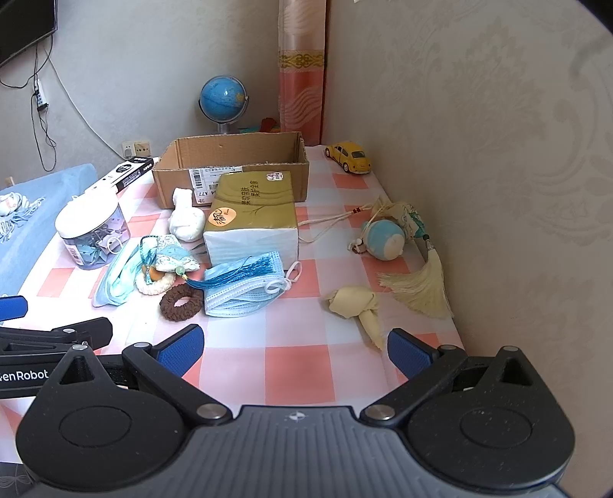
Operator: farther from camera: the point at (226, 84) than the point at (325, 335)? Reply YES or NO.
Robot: YES
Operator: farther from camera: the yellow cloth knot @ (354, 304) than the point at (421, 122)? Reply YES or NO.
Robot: NO
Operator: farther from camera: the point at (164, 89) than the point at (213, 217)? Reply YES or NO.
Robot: YES
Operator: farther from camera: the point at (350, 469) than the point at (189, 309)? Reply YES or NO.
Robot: NO
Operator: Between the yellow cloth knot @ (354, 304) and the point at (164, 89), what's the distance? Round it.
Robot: The vector from the yellow cloth knot @ (354, 304) to the point at (164, 89) has a length of 1.38 metres.
